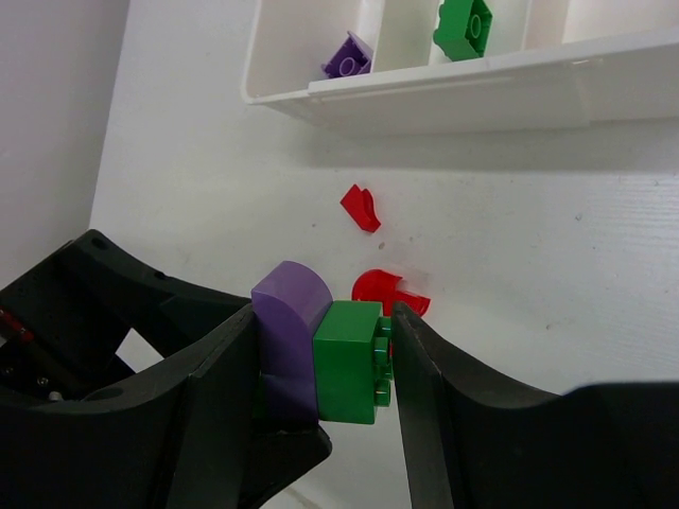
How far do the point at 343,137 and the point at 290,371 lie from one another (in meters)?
0.25

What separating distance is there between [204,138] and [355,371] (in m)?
0.41

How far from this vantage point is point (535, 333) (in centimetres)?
23.9

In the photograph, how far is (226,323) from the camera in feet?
0.39

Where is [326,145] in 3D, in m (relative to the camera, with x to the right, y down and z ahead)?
(-0.013, -0.094, 0.353)

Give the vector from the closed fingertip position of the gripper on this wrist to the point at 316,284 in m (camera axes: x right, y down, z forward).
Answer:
(-0.004, -0.009, 0.001)

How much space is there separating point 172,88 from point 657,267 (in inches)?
21.05

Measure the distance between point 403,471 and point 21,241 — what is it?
658 mm

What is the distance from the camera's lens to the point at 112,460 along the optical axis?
0.176ft

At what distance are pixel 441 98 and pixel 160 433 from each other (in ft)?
0.68

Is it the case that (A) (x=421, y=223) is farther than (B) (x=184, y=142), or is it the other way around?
(B) (x=184, y=142)

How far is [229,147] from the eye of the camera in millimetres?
435

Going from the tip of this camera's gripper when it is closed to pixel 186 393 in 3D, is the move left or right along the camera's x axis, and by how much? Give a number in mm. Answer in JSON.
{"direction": "left", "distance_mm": 23}

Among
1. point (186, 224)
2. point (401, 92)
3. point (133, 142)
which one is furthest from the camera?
point (133, 142)

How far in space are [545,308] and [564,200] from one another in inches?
2.44

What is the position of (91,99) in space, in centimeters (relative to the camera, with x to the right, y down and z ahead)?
(-40.7, -25.8, 67.5)

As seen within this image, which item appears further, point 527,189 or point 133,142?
point 133,142

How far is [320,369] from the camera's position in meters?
0.13

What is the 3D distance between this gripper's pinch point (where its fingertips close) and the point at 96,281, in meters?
0.12

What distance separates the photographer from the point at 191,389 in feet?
0.25

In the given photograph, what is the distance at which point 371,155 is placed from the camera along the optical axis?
32.3cm

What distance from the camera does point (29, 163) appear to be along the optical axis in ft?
2.05

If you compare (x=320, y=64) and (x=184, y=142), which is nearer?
(x=320, y=64)

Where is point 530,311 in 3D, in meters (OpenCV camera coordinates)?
(0.110, 0.031, 0.242)

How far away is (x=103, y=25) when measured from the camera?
26.53 inches

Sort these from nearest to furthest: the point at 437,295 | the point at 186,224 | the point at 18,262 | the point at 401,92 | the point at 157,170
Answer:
the point at 401,92
the point at 437,295
the point at 186,224
the point at 157,170
the point at 18,262

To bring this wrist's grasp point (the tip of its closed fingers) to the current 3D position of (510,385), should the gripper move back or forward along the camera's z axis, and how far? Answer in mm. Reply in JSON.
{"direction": "back", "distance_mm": 74}
